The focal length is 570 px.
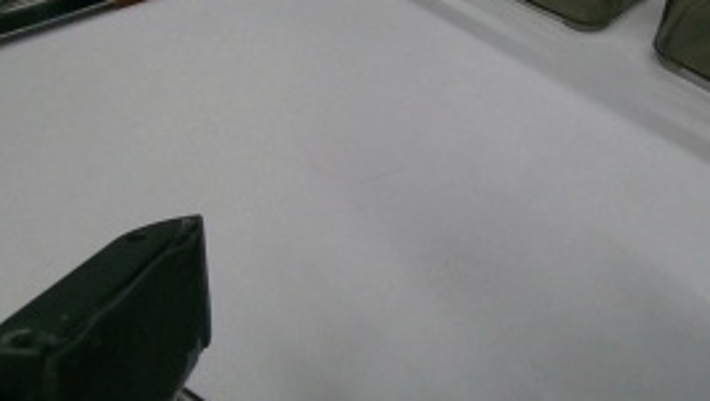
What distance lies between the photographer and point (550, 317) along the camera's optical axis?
141mm

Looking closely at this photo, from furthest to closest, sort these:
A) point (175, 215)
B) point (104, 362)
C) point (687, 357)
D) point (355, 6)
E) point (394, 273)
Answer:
point (355, 6) → point (175, 215) → point (394, 273) → point (687, 357) → point (104, 362)

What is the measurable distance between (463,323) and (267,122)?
100mm

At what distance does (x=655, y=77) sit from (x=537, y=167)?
0.203ft

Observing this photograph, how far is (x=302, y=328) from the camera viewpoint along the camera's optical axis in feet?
0.492

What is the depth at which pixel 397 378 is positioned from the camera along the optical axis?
0.138 m

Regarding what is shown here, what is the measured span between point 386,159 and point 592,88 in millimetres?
77

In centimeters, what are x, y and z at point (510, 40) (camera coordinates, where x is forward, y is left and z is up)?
(21.3, -6.0, 6.1)

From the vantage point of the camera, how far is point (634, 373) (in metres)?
0.130

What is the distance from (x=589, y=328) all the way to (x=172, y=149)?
14.3 centimetres

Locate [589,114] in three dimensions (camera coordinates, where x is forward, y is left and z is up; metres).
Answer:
(0.184, -0.078, 0.029)

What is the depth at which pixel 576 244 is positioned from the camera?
6.05 inches

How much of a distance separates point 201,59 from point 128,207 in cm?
7.4

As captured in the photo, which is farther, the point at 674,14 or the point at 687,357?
the point at 674,14

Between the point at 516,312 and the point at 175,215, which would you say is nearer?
the point at 516,312

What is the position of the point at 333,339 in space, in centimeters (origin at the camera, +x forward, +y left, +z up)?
(14.7, 0.5, -3.5)

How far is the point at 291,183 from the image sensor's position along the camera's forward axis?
182 millimetres

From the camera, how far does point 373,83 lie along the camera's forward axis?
0.208m

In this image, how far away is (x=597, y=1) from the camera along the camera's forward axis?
0.203 metres

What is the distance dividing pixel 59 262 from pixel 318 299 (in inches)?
3.12

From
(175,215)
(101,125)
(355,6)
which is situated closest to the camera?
(175,215)

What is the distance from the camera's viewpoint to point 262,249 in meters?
0.168
